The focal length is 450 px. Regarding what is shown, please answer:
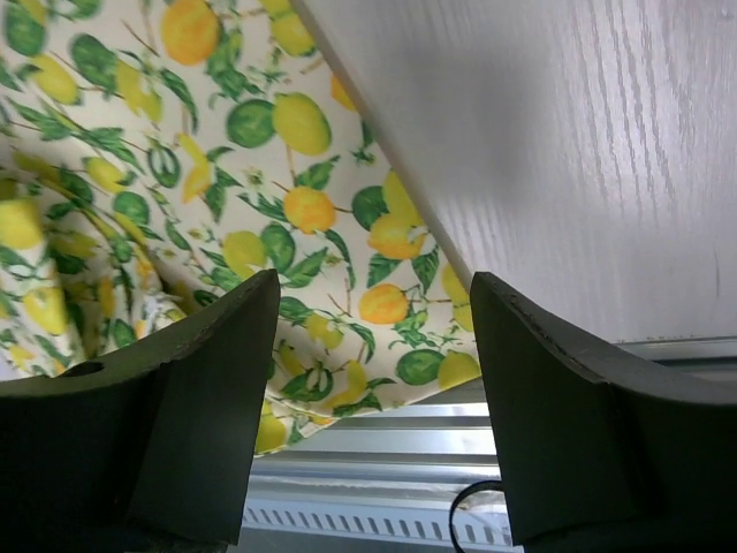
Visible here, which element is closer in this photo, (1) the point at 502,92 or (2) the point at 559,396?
(2) the point at 559,396

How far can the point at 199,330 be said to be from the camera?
0.309 ft

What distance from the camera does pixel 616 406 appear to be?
6.5 cm

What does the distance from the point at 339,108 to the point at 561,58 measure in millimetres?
90

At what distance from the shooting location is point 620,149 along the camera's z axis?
176 mm

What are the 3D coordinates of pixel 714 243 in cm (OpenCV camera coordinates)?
(14.4, -1.7, 18.0)

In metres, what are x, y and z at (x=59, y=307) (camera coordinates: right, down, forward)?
(-0.146, 0.011, 0.216)

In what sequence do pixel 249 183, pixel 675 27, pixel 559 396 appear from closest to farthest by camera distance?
pixel 559 396 → pixel 675 27 → pixel 249 183

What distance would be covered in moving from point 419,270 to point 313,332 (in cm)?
6.4

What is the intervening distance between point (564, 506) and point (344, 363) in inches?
6.10

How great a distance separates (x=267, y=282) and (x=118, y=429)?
0.247ft

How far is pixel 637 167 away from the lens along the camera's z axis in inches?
6.98

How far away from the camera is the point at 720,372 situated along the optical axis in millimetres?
199

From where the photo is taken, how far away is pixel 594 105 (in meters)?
0.173

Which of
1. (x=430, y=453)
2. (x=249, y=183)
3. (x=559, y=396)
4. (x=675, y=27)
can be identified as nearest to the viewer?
(x=559, y=396)

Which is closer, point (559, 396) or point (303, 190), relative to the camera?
point (559, 396)

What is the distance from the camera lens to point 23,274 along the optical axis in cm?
21.4

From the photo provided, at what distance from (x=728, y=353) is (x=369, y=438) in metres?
0.183

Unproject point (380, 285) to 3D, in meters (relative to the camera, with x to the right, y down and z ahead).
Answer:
(0.007, 0.001, 0.210)

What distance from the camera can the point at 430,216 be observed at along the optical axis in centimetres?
20.5

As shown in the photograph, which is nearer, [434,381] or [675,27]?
[675,27]

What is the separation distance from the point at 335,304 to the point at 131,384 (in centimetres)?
15.2

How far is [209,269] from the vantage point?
0.226 meters
